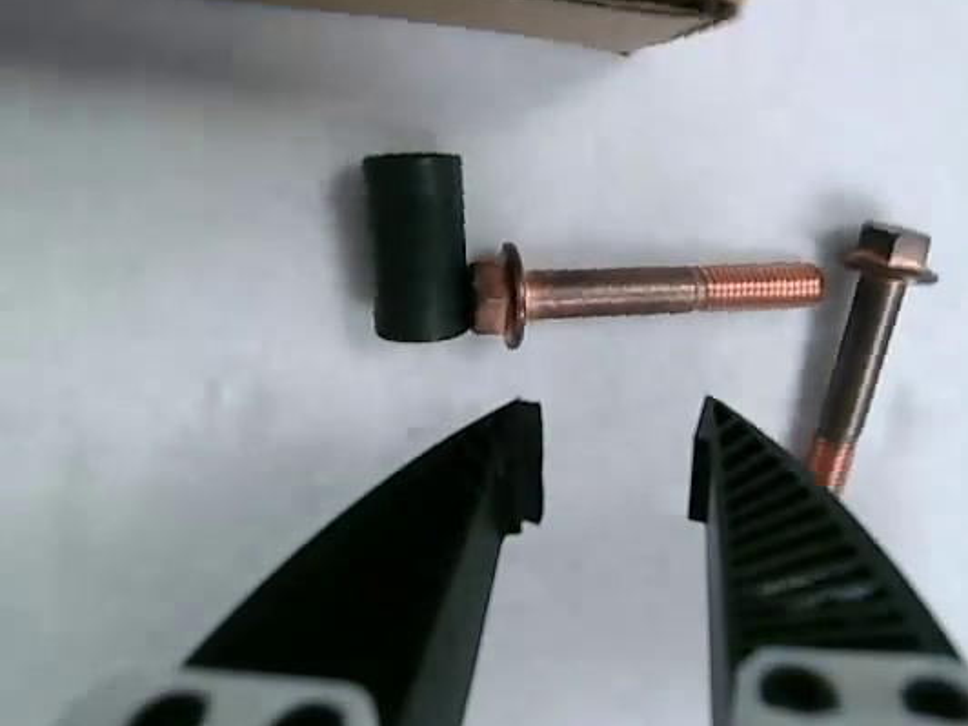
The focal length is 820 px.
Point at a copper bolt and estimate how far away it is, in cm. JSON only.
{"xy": [515, 297], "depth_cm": 15.7}
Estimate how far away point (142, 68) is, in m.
0.148
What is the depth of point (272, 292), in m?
0.163
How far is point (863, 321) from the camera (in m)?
0.178
